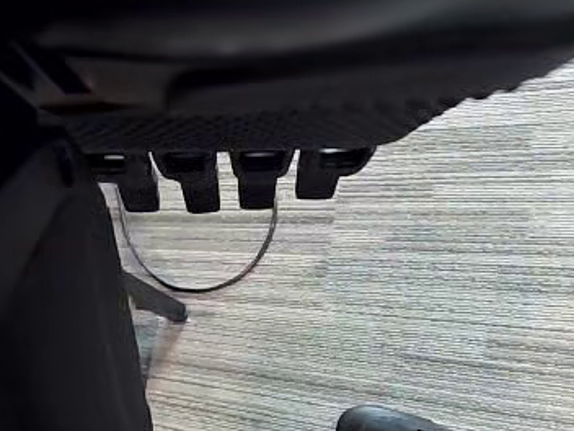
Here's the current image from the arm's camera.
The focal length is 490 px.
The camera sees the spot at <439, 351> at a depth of 0.560 m.
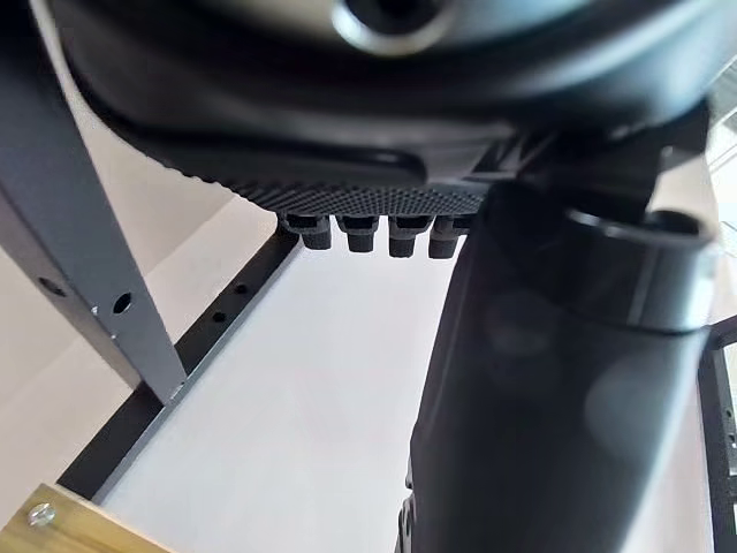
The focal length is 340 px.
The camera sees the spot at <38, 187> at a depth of 0.079 m.
